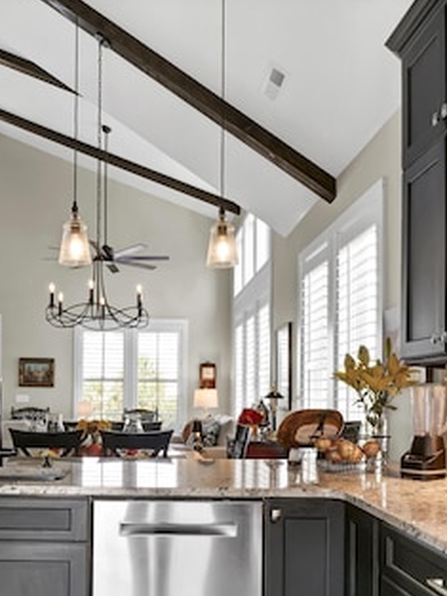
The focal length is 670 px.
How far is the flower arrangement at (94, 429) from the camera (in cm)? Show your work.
Opposite edges: (74, 425), (113, 425)
Real size ≈ 36.7 cm
Apparent size = 113 − 74 = 39 px
Distance from the camera = focal length × real size / apparent size = 670 × 36.7 / 39 = 630.5 cm
